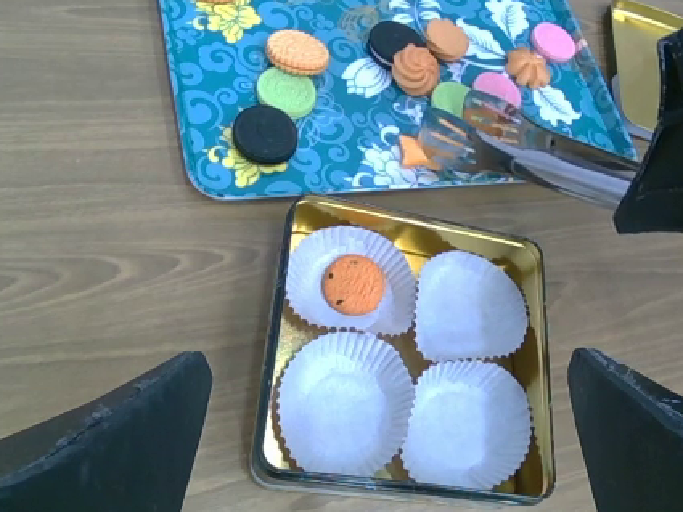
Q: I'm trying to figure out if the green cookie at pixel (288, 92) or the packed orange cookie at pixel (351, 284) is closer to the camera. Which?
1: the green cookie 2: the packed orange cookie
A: 2
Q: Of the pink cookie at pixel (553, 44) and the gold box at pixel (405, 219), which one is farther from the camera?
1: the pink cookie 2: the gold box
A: 1
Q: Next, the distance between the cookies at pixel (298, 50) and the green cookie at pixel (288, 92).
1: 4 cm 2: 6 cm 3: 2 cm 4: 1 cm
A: 1
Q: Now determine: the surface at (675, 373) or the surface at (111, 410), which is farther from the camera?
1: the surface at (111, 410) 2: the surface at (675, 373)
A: 2
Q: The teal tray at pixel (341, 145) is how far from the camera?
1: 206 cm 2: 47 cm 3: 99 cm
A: 2
